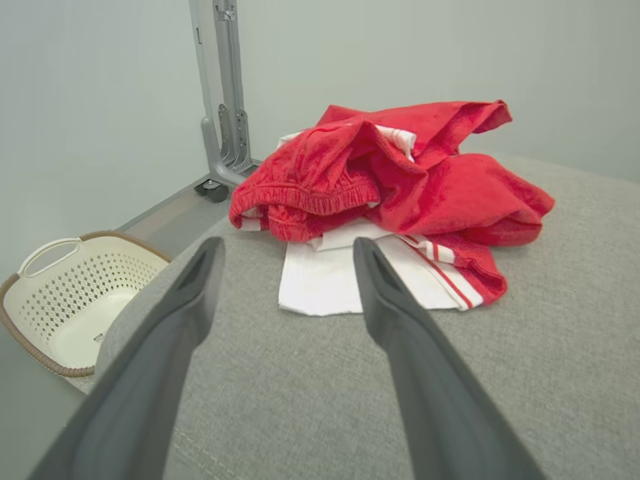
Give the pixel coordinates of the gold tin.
This photo doesn't show any gold tin.
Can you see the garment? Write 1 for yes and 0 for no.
1
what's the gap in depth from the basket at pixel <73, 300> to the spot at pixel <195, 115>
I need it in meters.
By about 0.276 meters.
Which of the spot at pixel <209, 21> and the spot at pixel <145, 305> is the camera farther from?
Probably the spot at pixel <209, 21>.
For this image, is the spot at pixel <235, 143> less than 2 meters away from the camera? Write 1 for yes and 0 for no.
1
